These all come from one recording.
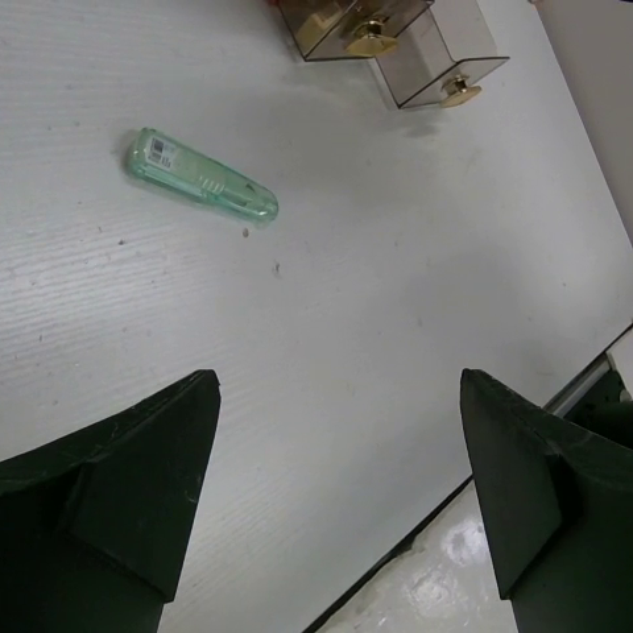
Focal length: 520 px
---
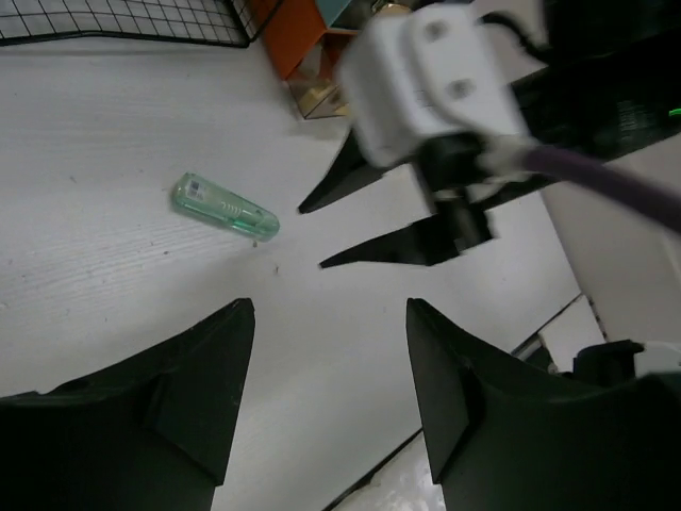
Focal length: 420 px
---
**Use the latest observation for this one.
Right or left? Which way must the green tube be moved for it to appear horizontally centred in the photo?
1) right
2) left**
1) right

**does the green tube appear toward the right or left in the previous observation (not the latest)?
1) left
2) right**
1) left

